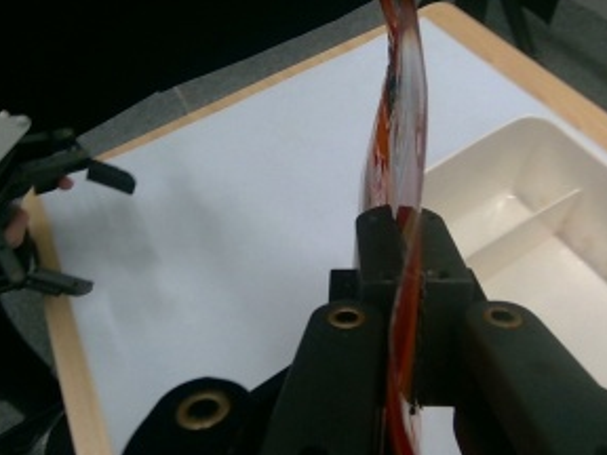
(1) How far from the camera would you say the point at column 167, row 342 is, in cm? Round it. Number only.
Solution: 40
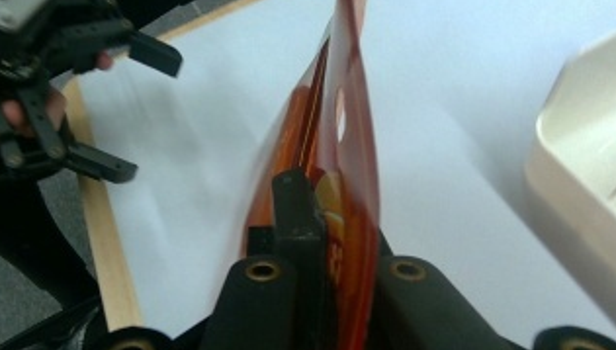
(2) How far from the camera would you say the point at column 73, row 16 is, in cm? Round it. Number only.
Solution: 27
